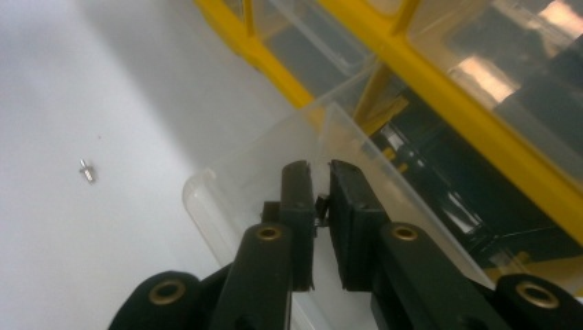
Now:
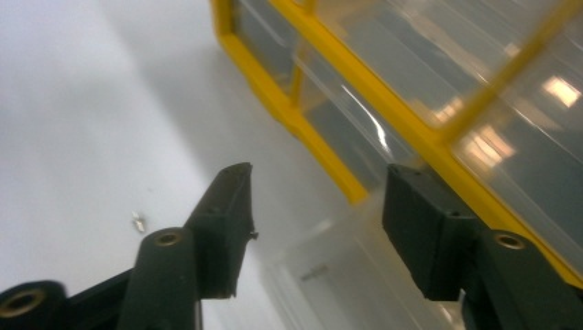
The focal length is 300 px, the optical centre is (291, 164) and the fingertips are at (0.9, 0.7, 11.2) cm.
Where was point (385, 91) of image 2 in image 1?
out of view
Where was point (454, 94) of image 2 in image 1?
out of view
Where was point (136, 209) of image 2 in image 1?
[84, 158]
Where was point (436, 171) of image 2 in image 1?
[394, 68]
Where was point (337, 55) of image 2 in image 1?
out of view
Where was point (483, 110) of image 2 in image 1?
out of view
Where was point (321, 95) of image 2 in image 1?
[281, 19]
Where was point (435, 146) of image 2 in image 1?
[389, 37]
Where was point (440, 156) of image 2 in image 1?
[396, 48]
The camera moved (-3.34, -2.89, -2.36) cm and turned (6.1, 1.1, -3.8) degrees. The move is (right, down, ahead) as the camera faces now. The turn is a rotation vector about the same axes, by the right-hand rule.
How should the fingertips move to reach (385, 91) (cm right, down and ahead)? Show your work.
Same point in image 1: out of view, so can't triangulate
Depth ≈ 17.7 cm
Right of the camera = (x - centre x) × depth / focal length = (385 - 291) × 17.7 / 300 = 5.5 cm
Down from the camera = (y - centre y) × depth / focal length = (91 - 164) × 17.7 / 300 = -4.3 cm
Offset = (right, down, depth) - fingertips = (5.5, -4.3, 17.7) - (0.9, 0.7, 11.2) = (4.6, -5.0, 6.5) cm
Between the fingers? no
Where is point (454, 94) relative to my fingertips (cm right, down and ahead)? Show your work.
Same point in image 1: out of view, so can't triangulate
Depth ≈ 14.9 cm
Right of the camera = (x - centre x) × depth / focal length = (454 - 291) × 14.9 / 300 = 8.1 cm
Down from the camera = (y - centre y) × depth / focal length = (94 - 164) × 14.9 / 300 = -3.5 cm
Offset = (right, down, depth) - fingertips = (8.1, -3.5, 14.9) - (0.9, 0.7, 11.2) = (7.2, -4.2, 3.7) cm
Between the fingers? no
